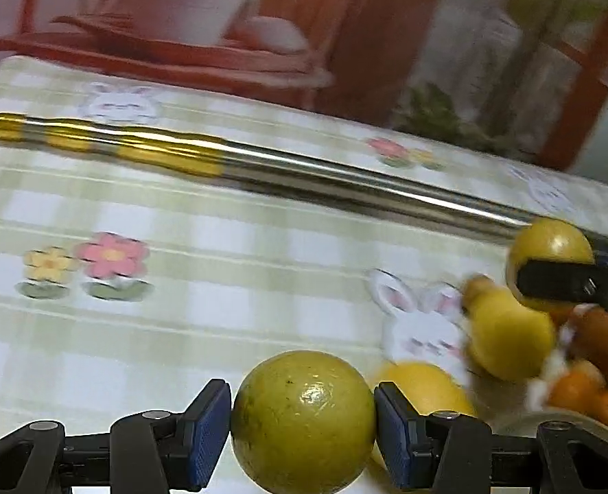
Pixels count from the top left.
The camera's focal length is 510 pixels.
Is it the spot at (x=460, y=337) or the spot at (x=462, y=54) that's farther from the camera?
The spot at (x=462, y=54).
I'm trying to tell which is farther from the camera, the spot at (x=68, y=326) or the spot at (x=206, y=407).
The spot at (x=68, y=326).
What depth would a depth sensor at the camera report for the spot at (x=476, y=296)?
About 13.2 in.
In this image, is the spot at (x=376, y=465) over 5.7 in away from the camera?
Yes.
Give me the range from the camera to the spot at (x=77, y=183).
About 13.0 in.
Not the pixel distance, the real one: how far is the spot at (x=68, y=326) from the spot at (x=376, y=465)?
About 6.9 in.
